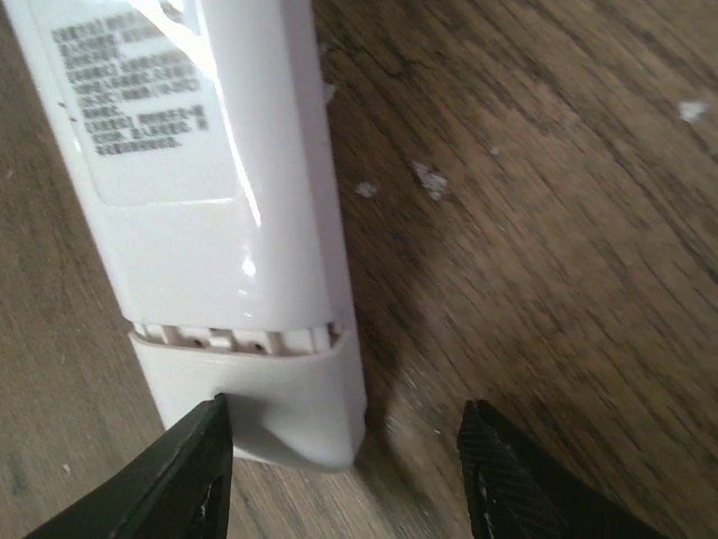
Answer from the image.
Depth to the spot at pixel (690, 216), please.

8.4 cm

Are the camera and the spot at pixel (570, 400) separated by more than 4 cm? Reply YES or NO.

YES

Where along the depth axis is the spot at pixel (527, 501), counting from the camera?

6.3 cm

Distance between the spot at pixel (527, 501) and the spot at pixel (267, 168) please

6.6 cm

More than 6 cm between the camera and the spot at pixel (346, 213)? Reply YES or NO.

YES

